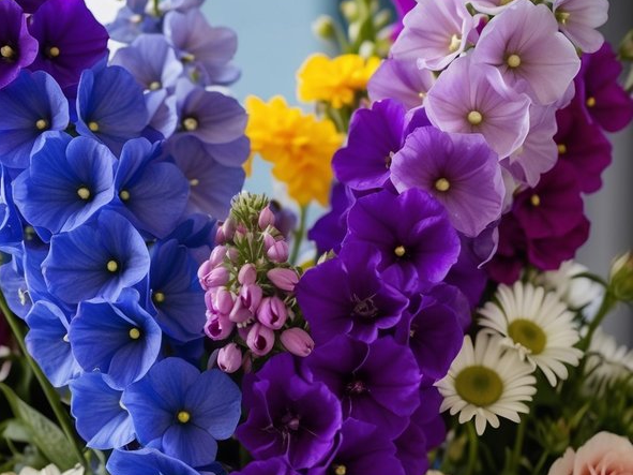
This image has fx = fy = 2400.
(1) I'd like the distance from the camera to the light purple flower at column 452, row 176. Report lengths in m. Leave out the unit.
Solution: 1.163
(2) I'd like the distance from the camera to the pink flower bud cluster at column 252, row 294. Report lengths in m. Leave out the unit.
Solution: 1.101
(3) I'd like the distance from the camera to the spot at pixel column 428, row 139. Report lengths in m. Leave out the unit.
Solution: 1.150
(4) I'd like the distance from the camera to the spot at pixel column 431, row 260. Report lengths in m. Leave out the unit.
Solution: 1.133
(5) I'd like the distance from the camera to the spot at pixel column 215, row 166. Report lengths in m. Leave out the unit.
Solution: 1.278
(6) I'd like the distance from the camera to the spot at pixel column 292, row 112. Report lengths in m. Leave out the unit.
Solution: 1.377
